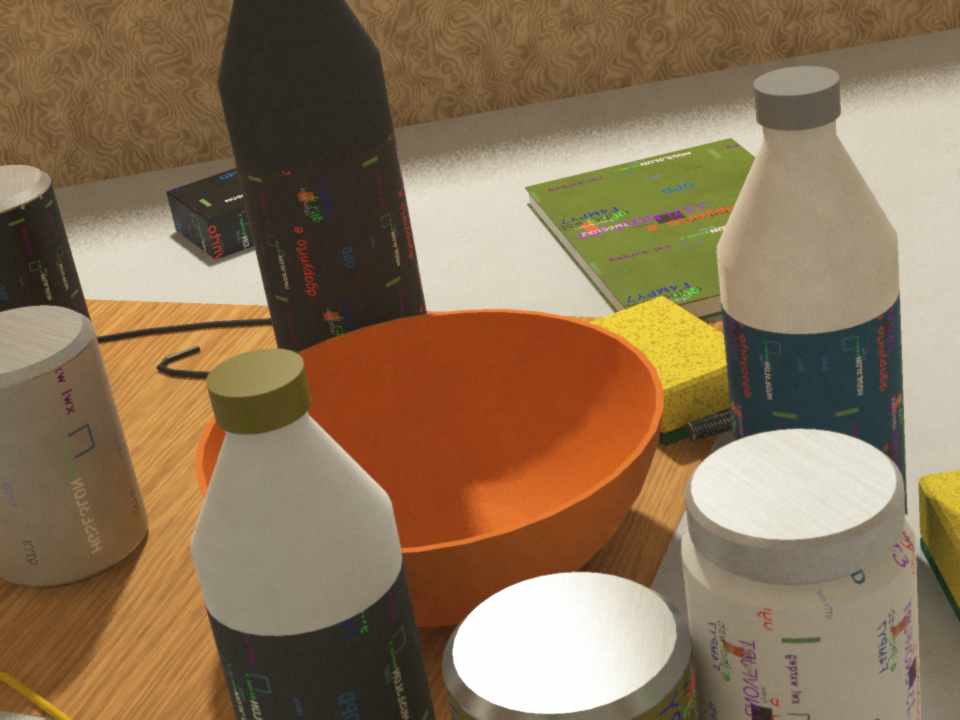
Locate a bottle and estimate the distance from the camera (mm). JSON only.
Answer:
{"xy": [301, 561], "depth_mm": 506}

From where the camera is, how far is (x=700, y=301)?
0.894m

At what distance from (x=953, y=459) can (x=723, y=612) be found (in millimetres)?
312

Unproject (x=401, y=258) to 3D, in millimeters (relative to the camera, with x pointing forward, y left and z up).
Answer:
(797, 37, 48)

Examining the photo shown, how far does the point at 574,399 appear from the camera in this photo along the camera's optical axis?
76.0 cm

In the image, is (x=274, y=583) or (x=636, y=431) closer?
(x=274, y=583)

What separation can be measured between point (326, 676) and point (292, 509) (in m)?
0.057

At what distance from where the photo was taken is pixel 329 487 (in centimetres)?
51.3

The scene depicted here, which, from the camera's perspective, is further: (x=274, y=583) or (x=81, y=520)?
(x=81, y=520)

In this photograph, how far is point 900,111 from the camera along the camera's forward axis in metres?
1.119

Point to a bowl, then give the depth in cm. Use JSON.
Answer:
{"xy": [486, 442], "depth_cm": 78.0}

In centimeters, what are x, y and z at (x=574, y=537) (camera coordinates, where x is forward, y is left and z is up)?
(63.6, -3.6, -6.7)

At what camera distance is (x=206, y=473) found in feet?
2.274

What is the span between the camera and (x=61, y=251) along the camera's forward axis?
893 mm

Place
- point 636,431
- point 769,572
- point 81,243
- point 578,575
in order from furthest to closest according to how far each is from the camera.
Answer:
point 81,243 → point 636,431 → point 578,575 → point 769,572

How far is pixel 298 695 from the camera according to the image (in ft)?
1.725

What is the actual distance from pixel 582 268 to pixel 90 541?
1.144 ft

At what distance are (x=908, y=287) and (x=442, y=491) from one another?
11.51 inches

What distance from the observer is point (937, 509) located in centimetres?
65.4
